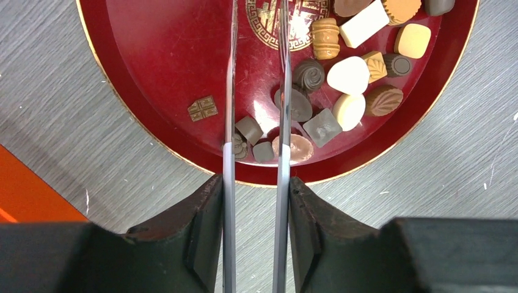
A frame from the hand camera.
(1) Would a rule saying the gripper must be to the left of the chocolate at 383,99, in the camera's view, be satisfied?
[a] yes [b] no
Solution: a
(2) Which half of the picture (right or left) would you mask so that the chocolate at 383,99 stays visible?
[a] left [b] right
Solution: a
